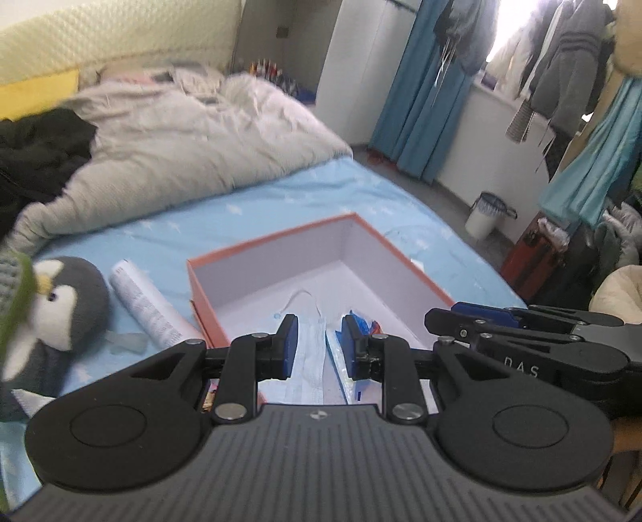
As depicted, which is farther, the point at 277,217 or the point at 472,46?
the point at 472,46

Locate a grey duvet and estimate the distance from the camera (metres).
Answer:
(193,149), 0.608 metres

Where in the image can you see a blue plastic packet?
(363,321)

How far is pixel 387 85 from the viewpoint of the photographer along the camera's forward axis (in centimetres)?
205.1

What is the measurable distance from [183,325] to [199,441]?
369 mm

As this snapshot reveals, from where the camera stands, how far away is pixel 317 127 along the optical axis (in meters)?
1.037

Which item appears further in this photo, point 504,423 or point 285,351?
point 285,351

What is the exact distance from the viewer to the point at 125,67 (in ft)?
3.862

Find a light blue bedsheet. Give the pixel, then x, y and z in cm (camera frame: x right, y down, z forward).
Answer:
[257,205], at (-14.4, -10.7, 67.3)

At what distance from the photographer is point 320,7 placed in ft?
4.670

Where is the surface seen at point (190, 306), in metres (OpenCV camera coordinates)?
(-0.209, 0.088, 0.446)

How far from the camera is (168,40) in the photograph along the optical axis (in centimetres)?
124.2

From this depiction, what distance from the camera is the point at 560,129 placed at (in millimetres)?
646

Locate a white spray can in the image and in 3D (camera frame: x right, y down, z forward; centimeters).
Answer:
(149, 305), at (-24.5, 7.6, 37.5)

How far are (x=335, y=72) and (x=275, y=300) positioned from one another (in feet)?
5.662

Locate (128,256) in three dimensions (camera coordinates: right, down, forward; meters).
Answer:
(-0.358, 0.008, 0.479)

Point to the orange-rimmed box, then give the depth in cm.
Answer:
(277, 241), 46.1 cm

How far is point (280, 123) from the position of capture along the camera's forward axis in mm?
960

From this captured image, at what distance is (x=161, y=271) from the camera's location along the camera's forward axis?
0.480 metres

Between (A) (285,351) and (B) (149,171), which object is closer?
(A) (285,351)

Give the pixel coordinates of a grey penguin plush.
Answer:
[60,305]

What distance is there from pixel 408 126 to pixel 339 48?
0.856 meters

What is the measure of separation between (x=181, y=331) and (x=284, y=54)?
208.0 centimetres
